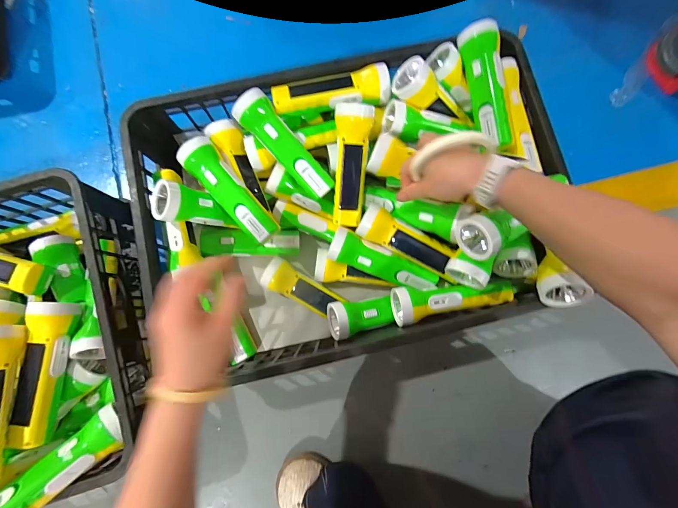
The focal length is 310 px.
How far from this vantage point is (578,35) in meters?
0.604

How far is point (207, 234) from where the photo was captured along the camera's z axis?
19.11 inches

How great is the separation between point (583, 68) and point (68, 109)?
3.219 feet

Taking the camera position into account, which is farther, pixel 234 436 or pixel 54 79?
pixel 54 79

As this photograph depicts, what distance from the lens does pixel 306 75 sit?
17.69 inches

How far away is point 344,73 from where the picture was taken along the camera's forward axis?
1.495 ft

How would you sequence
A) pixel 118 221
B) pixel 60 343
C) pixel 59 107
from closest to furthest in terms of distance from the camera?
pixel 60 343 → pixel 118 221 → pixel 59 107

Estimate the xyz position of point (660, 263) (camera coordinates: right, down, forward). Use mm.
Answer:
(243, 7, 237)

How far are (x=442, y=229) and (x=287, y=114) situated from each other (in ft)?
0.933

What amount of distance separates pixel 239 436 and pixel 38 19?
869 mm

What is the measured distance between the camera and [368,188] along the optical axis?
0.491 metres

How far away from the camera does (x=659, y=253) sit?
240 mm

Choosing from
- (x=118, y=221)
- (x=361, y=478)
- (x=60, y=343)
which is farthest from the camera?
(x=118, y=221)

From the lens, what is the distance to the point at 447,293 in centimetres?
43.4

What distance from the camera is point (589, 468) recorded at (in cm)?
25.3

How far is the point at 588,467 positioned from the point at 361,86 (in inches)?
19.07

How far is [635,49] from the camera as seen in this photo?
60.5cm

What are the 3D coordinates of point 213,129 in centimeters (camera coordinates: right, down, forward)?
(-18.4, -18.2, 46.0)

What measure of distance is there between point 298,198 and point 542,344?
0.472 meters

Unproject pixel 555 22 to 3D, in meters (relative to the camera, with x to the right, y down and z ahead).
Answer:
(0.420, -0.447, 0.606)

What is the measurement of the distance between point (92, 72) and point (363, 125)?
21.61 inches

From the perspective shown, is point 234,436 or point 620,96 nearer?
point 234,436

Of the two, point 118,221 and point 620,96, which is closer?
point 118,221
